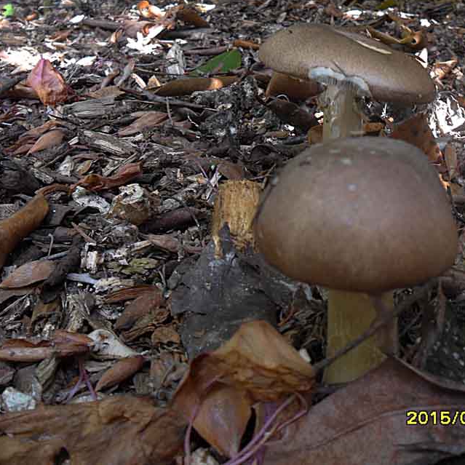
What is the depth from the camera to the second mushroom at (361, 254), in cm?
24.1
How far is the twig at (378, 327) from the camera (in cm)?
23.3
